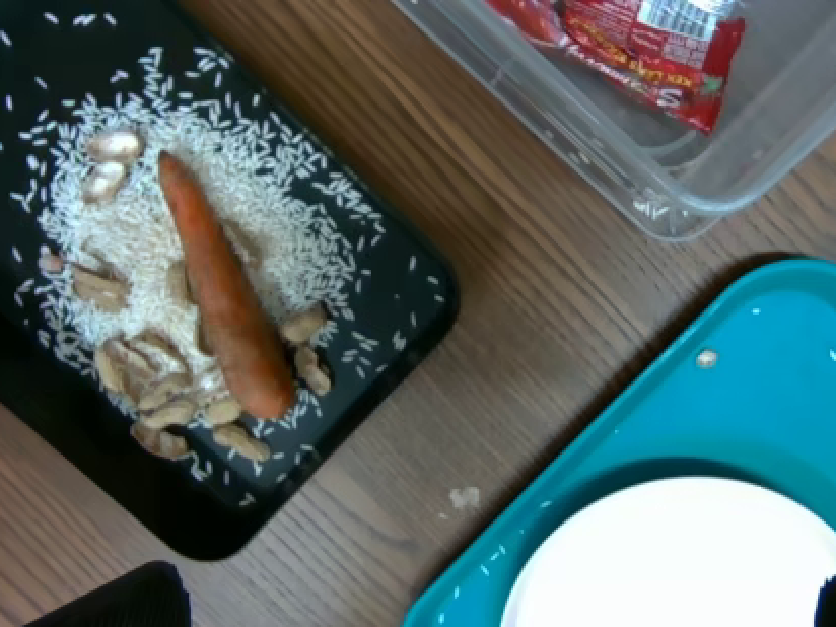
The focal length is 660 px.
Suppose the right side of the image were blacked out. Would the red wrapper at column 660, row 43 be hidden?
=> yes
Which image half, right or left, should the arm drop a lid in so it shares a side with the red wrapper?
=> right
